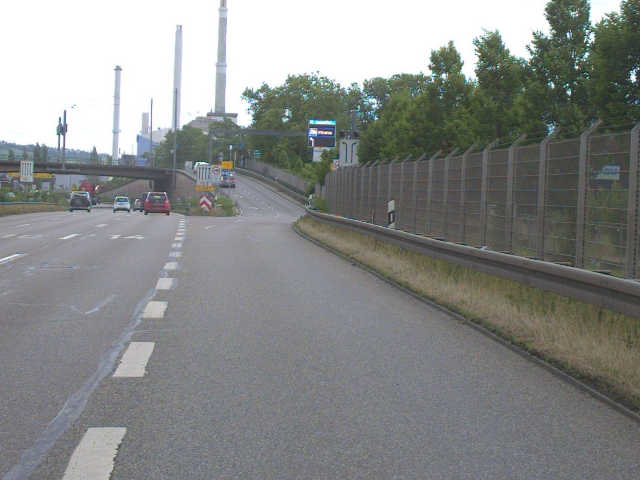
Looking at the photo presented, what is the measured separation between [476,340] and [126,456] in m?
8.07

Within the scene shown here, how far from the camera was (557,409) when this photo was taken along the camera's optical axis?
12.2m

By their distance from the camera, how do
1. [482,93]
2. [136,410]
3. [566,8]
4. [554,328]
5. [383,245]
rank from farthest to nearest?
[482,93], [383,245], [566,8], [554,328], [136,410]

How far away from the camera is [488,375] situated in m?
14.2

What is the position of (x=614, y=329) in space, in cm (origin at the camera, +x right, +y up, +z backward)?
(265, -80, -1557)

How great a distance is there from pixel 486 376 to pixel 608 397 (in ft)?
6.45

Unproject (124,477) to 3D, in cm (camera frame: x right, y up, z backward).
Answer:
(-105, -127, -925)

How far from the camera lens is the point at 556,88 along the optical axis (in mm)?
35733

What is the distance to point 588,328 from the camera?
16.2 meters

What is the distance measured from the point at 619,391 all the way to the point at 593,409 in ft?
0.98

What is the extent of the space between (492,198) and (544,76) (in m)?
8.36

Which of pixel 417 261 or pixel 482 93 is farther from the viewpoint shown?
pixel 482 93

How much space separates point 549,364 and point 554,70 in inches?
861

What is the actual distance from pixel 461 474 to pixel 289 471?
941mm

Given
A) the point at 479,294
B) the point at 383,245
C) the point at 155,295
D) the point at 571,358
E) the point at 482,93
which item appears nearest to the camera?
the point at 571,358

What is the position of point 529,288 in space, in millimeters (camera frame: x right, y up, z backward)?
(2475, -565, -20368)

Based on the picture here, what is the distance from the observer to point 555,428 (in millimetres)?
11123

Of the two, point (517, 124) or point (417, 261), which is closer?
point (417, 261)

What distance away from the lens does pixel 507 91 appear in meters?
43.9

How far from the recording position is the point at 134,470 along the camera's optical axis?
30.9ft

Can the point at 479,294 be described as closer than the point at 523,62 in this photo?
Yes

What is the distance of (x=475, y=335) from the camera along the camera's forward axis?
18278 millimetres

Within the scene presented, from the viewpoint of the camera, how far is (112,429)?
11053 millimetres
